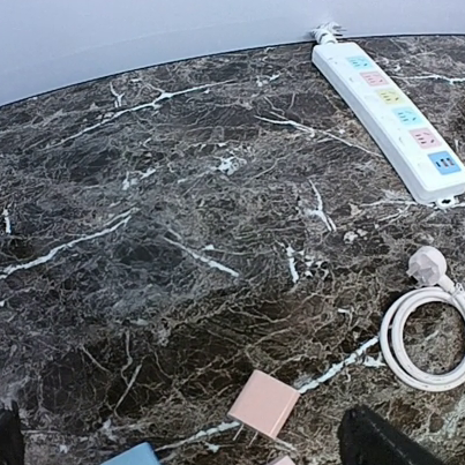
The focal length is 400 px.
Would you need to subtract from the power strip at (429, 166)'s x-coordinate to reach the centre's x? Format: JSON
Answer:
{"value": "yes"}
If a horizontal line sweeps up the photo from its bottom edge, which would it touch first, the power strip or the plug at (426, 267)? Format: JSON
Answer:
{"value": "the plug"}
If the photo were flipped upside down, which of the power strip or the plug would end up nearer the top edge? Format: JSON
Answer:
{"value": "the plug"}
